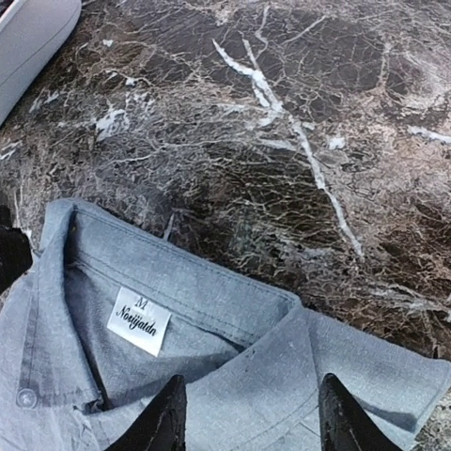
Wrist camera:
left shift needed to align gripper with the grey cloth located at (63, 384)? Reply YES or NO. YES
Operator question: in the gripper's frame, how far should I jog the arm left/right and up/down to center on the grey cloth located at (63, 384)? Left 100 millimeters, down 47 millimeters
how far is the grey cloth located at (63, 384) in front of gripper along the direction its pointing Roughly 24 millimeters
